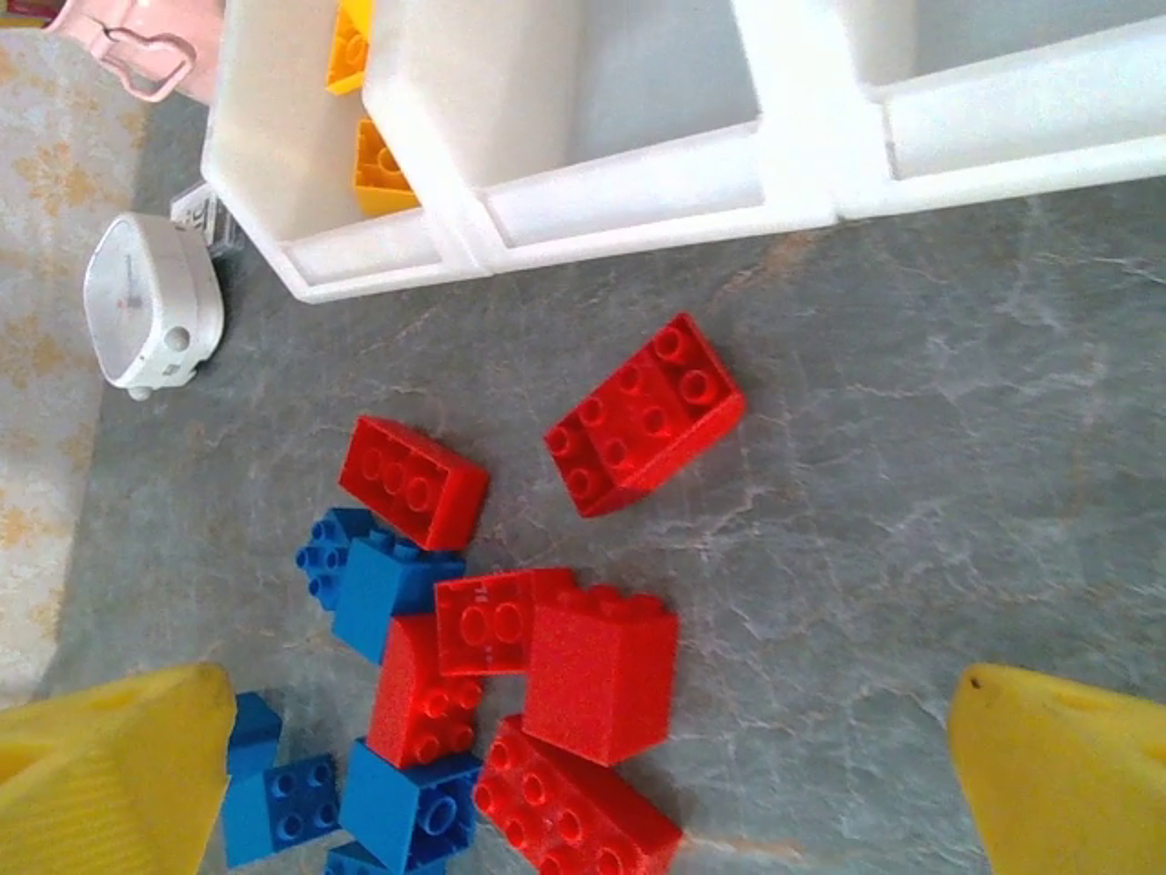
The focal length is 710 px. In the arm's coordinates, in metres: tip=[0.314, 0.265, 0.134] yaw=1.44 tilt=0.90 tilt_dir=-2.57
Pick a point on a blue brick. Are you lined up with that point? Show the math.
Blue brick: at (410, 815)
Going straight down, the gripper lands at: (877, 634)
Gap right in the image ~ -0.145 m
Gap up in the image ~ -0.064 m
Image right, in the arm's axes = (cos(yaw), sin(yaw)) = (cos(1.44), sin(1.44)) = (0.130, 0.991)
Image up, in the arm's axes = (-sin(yaw), cos(yaw)) = (-0.991, 0.130)
Move = gap right * image right + gap up * image up = -0.145 * (0.130, 0.991) + (-0.064) * (-0.991, 0.130) = (0.045, -0.152) m
New position = tip + move = (0.314, 0.265) + (0.045, -0.152) = (0.359, 0.113) m
Distance to move = sqrt(0.045**2 + (-0.152)**2) = 0.159 m
Lined up (within 0.02 m)? 0.159 >= 0.02, so no
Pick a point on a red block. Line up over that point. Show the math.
Red block: at (414, 482)
Going straight down, the gripper lands at: (877, 634)
Gap right in the image ~ -0.160 m
Gap up in the image ~ 0.048 m
Image right, in the arm's axes = (cos(yaw), sin(yaw)) = (cos(1.44), sin(1.44)) = (0.130, 0.991)
Image up, in the arm's axes = (-sin(yaw), cos(yaw)) = (-0.991, 0.130)
Move = gap right * image right + gap up * image up = -0.160 * (0.130, 0.991) + 0.048 * (-0.991, 0.130) = (-0.068, -0.152) m
New position = tip + move = (0.314, 0.265) + (-0.068, -0.152) = (0.246, 0.113) m
Distance to move = sqrt((-0.068)**2 + (-0.152)**2) = 0.167 m
Already lined up (within 0.02 m)? 0.167 >= 0.02, so no
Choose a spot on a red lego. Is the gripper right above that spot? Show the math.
Red lego: at (675, 400)
Going straight down, the gripper lands at: (877, 634)
Gap right in the image ~ -0.046 m
Gap up in the image ~ 0.065 m
Image right, in the arm's axes = (cos(yaw), sin(yaw)) = (cos(1.44), sin(1.44)) = (0.130, 0.991)
Image up, in the arm's axes = (-sin(yaw), cos(yaw)) = (-0.991, 0.130)
Move = gap right * image right + gap up * image up = -0.046 * (0.130, 0.991) + 0.065 * (-0.991, 0.130) = (-0.070, -0.037) m
New position = tip + move = (0.314, 0.265) + (-0.070, -0.037) = (0.244, 0.228) m
Distance to move = sqrt((-0.070)**2 + (-0.037)**2) = 0.079 m
Lined up (within 0.02 m)? 0.079 >= 0.02, so no
